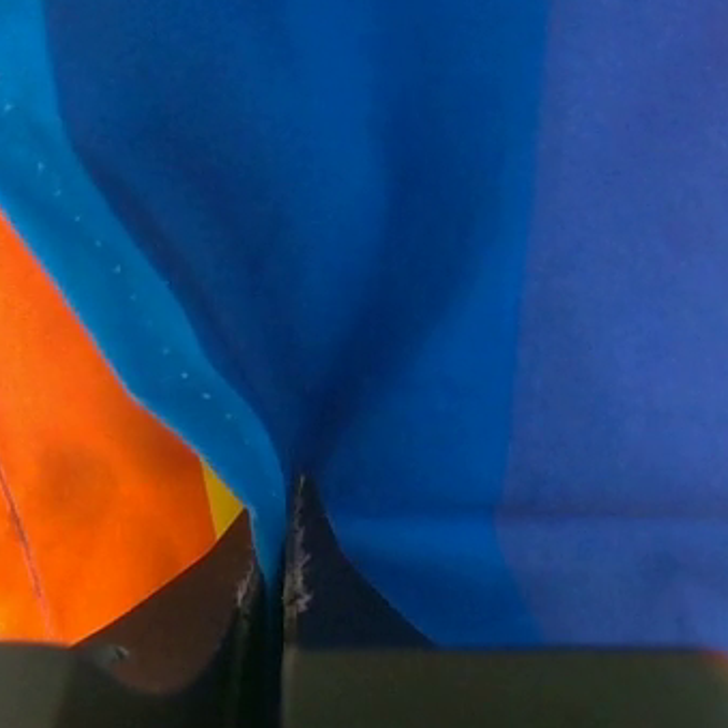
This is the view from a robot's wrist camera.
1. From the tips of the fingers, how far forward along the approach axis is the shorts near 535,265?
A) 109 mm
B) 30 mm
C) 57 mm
B
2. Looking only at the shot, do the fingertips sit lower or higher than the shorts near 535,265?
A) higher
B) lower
B
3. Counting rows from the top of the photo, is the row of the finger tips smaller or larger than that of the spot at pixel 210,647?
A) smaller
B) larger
A
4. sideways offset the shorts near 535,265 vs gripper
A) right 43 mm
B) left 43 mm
A
